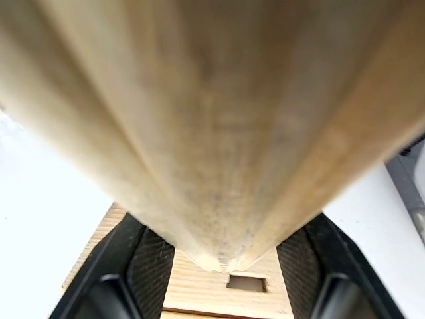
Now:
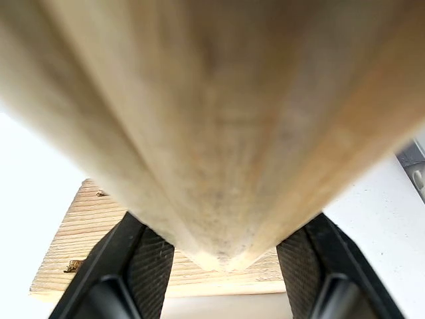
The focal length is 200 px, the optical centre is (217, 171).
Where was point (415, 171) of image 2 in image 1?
[416, 213]
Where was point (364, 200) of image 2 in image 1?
[365, 236]
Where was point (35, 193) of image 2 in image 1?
[68, 196]
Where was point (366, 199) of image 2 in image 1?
[367, 235]
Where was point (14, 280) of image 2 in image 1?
[40, 272]
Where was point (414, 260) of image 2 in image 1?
[407, 299]
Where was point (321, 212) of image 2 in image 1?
on the gripper
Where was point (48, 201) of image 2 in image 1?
[79, 205]
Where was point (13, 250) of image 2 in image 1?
[43, 246]
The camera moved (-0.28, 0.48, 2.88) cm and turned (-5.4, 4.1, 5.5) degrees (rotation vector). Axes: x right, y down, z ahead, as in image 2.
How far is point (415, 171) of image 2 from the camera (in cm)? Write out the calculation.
Same point in image 1: (416, 213)
Lens distortion: small
Corrected for the turn = (416, 213) rotated by (5.4, -4.1, -5.5) degrees = (390, 175)
Shift in x = 390 - 415 = -25 px
Pixels from centre = 390 - 217 = 173 px
Depth = (focal length * move right - pixels from centre * move ahead) / shift = (200 * (-0.28) - 173 * 2.88) / (-25) = (-56 - 498.24) / (-25) = -554.24 / (-25) = 22.2 cm
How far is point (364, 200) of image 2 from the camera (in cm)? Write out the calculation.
Same point in image 1: (365, 236)
Lens distortion: small
Corrected for the turn = (365, 236) rotated by (5.4, -4.1, -5.5) degrees = (345, 200)
Shift in x = 345 - 364 = -19 px
Pixels from centre = 345 - 217 = 128 px
Depth = (focal length * move right - pixels from centre * move ahead) / shift = (200 * (-0.28) - 128 * 2.88) / (-19) = (-56 - 368.64) / (-19) = -424.64 / (-19) = 22.3 cm
